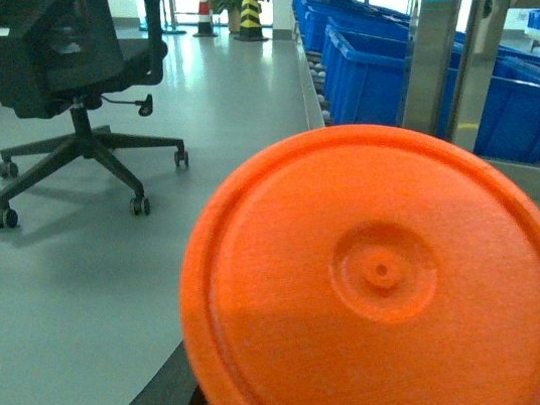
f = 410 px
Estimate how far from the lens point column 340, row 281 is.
about 7.1 cm
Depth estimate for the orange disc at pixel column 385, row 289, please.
about 6.9 cm
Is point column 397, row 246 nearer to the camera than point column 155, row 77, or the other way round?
point column 397, row 246
